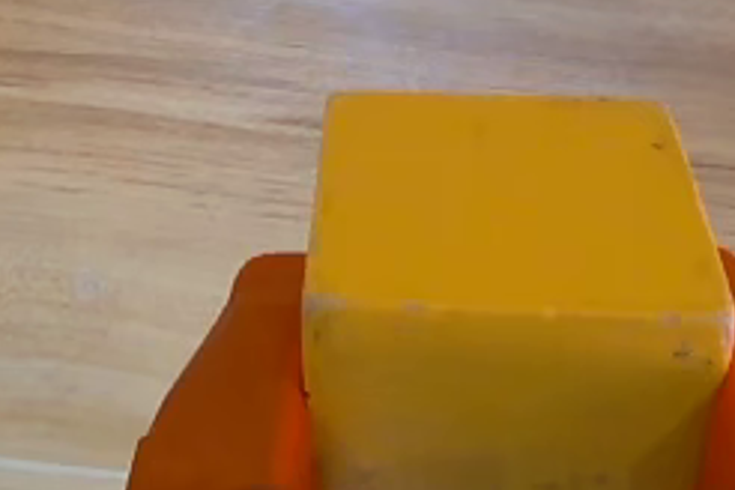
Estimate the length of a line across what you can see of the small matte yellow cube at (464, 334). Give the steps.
Real size ~ 4.2 cm
Edge pixels: (306, 334), (733, 334)
Apparent size = 733 - 306 = 427 px
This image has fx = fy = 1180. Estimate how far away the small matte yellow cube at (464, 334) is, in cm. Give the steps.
Depth = focal length * real size / apparent size = 1180 * 4.2 / 427 = 11.6 cm
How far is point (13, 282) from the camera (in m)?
0.25
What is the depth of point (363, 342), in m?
0.11
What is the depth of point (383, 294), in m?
0.11
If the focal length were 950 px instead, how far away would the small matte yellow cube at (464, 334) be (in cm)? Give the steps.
Depth = focal length * real size / apparent size = 950 * 4.2 / 427 = 9.3 cm
